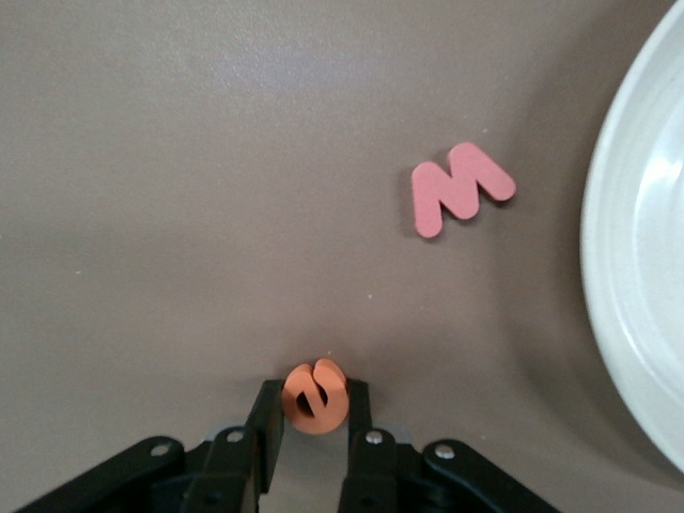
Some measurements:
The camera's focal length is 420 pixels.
Query: What is the distance between the camera and the point at (356, 89), in millimetres? Reply in plain English.
Result: I'd estimate 147 mm.
Query: Estimate depth: the beige plate at (641, 266). (in millimetres) Reply in plain English.
Result: I'd estimate 139 mm.
Query: Distance of the point at (351, 410) from the lens, in millimetres? Reply in plain English.
Result: That's 136 mm.
Query: depth of the point at (495, 383)
(in millimetres) Reply in plain English.
Result: 153 mm or so.
Query: How far away from the viewer does the point at (176, 353) sit, in millimetres? Reply in plain English.
Result: Around 162 mm.
Query: Say whether the point at (304, 309) is located less than 66 mm from the camera that shot this. True or false?
Result: false
Query: Guess how far the point at (594, 32) is from the lens. (in millimetres) Reply in plain English.
Result: Somewhere near 139 mm.
